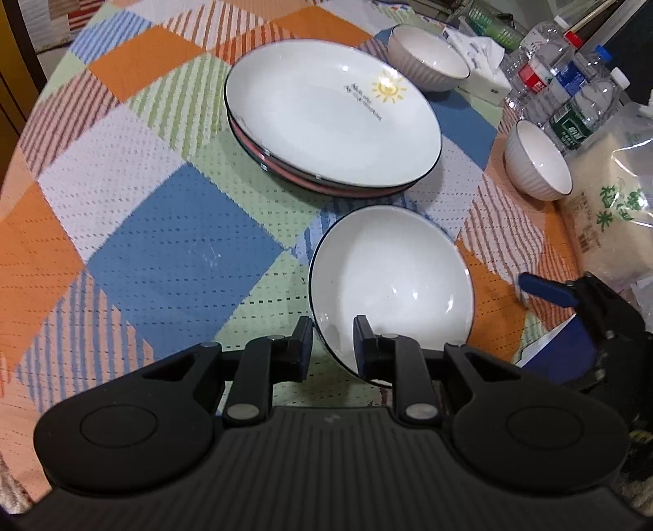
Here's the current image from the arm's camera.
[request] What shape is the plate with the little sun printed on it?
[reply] Oval
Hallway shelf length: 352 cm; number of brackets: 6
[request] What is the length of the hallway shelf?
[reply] 352 cm
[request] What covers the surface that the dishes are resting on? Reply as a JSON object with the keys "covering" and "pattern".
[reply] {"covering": "tablecloth", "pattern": "multicoloured patchwork"}
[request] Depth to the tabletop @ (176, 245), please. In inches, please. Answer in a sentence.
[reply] The depth is 8 inches.
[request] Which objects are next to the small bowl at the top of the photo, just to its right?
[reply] A white packet of tissues and some plastic bottles are next to it.
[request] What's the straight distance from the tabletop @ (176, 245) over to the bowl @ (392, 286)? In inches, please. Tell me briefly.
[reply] Roughly 6 inches in a straight line.
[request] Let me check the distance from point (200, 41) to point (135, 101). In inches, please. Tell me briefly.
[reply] 5 inches or so.
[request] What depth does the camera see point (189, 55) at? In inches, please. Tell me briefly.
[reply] Estimated at 11 inches.
